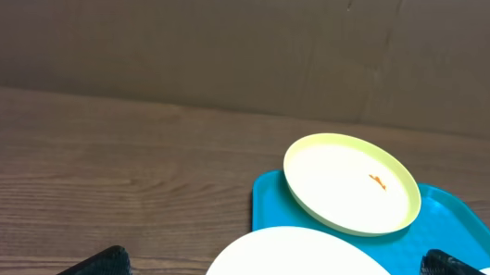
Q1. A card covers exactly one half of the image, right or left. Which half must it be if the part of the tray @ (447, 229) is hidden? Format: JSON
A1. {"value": "right"}

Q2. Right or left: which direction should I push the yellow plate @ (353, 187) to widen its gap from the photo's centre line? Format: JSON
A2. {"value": "right"}

